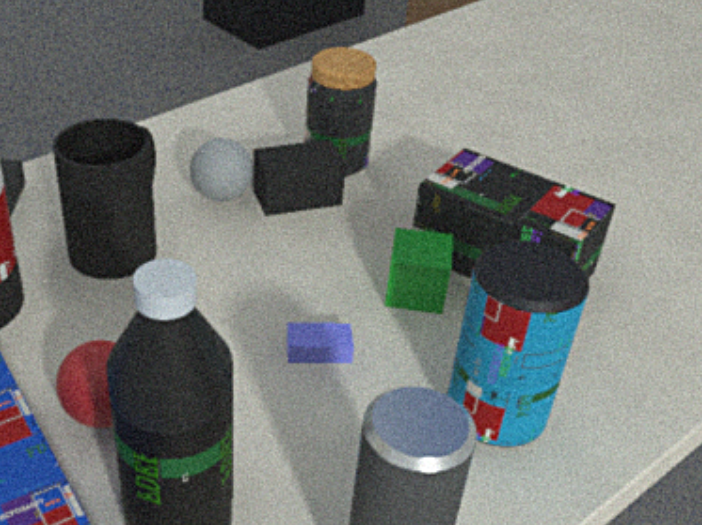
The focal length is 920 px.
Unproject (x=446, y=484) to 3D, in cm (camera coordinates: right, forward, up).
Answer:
(4.3, 42.7, -10.2)

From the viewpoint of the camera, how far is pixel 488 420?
58.9cm

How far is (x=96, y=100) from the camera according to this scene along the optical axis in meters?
2.777

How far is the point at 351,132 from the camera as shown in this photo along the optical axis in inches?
31.99

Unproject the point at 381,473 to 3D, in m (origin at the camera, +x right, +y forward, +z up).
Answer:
(0.014, 0.428, -0.098)

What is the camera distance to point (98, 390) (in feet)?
1.804

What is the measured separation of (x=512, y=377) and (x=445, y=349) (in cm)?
11.6

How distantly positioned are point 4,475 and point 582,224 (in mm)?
441

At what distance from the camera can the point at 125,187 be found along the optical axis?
66.0 cm

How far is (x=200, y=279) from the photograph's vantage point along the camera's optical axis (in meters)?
0.714

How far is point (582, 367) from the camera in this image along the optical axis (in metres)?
0.672

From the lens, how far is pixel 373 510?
44.6 cm
